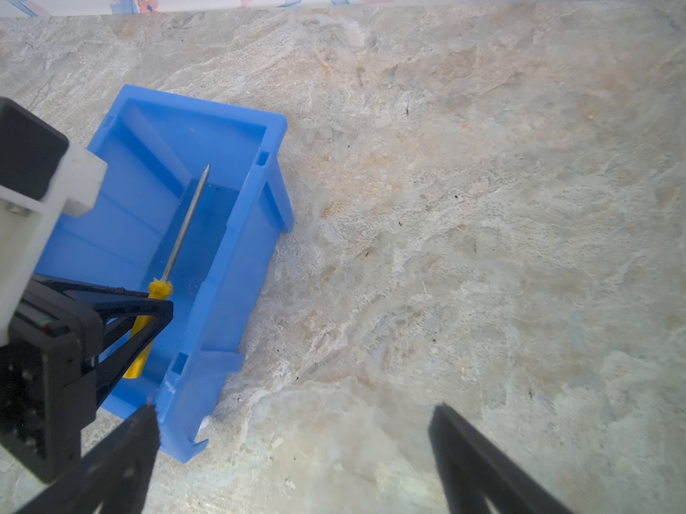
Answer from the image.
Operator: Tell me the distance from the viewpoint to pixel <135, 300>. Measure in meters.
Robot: 0.17 meters.
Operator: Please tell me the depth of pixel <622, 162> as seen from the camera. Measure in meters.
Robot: 0.32 meters.
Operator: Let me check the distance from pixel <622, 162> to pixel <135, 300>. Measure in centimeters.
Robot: 43 centimeters.
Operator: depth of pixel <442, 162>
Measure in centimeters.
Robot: 32 centimeters.
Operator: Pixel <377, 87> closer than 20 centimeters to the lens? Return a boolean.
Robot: False
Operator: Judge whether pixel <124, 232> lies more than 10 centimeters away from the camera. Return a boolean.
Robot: True
